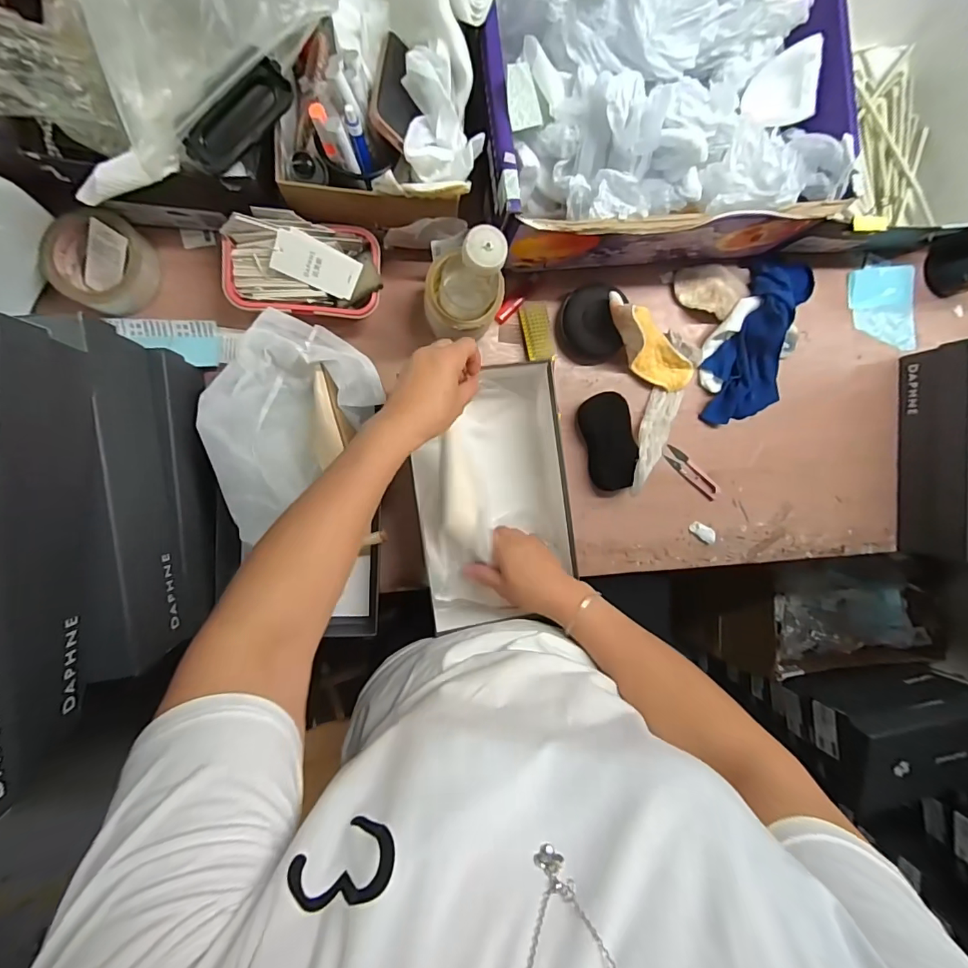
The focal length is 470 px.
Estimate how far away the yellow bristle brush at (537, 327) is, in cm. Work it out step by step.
Edges: (529, 301), (541, 361)
Physical size across the line of sight ~ 7.9 cm
Apparent size = sqrt((541 - 529)**2 + (361 - 301)**2) = 61 px
Depth = focal length * physical size / apparent size = 470 * 7.9 / 61 = 60.9 cm
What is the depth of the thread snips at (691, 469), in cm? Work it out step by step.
Edges: (664, 447), (715, 497)
Physical size across the line of sight ~ 10.1 cm
Apparent size = sqrt((715 - 664)**2 + (497 - 447)**2) = 71 px
Depth = focal length * physical size / apparent size = 470 * 10.1 / 71 = 66.9 cm
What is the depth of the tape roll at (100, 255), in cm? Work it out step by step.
Edges: (39, 262), (160, 262)
Physical size across the line of sight ~ 13.3 cm
Apparent size = 160 - 39 = 121 px
Depth = focal length * physical size / apparent size = 470 * 13.3 / 121 = 51.7 cm
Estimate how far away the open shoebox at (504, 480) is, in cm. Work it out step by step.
Edges: (482, 369), (515, 618)
Physical size across the line of sight ~ 30.4 cm
Apparent size = sqrt((515 - 482)**2 + (618 - 369)**2) = 251 px
Depth = focal length * physical size / apparent size = 470 * 30.4 / 251 = 56.9 cm
